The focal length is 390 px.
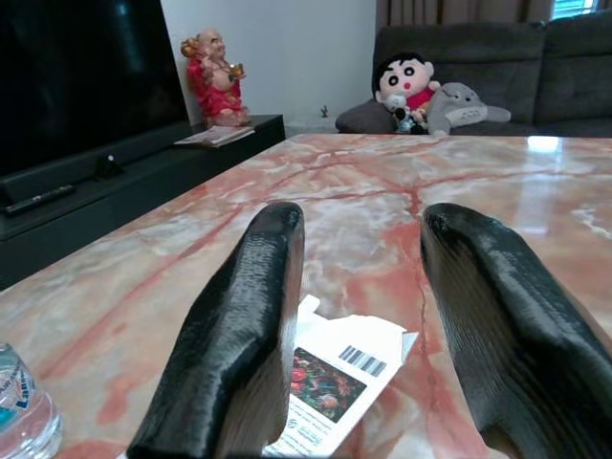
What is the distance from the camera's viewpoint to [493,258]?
0.067m

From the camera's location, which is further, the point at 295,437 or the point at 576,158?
the point at 576,158

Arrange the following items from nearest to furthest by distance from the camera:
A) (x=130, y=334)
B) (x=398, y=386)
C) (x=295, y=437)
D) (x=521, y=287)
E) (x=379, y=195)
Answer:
(x=521, y=287), (x=295, y=437), (x=398, y=386), (x=130, y=334), (x=379, y=195)

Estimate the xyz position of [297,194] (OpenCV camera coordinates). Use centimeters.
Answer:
(-1.1, -3.8, 55.5)

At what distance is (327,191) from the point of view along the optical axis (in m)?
0.551

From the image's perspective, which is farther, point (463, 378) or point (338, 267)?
point (338, 267)

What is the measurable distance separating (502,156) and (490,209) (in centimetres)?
21.1

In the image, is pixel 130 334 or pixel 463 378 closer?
pixel 463 378

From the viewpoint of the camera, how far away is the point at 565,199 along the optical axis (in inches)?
17.91

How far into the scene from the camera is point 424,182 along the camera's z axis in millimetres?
546

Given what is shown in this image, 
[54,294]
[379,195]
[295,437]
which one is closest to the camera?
[295,437]

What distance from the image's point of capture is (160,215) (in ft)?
1.780

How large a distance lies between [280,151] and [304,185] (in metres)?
0.221

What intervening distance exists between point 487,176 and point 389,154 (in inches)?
7.22

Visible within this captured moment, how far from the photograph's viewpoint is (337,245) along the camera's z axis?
0.408 meters

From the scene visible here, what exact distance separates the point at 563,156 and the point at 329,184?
0.358 m

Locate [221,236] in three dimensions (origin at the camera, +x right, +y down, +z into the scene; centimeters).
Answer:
(-10.0, 1.8, 45.8)

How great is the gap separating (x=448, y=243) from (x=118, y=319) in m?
0.330

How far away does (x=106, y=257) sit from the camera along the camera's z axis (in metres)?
0.446

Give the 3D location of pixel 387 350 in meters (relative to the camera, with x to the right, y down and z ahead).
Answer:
(0.048, 0.076, 0.226)

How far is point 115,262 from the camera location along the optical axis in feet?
1.415

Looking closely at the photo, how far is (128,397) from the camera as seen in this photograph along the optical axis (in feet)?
0.844

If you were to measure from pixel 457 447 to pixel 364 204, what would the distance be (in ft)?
1.074
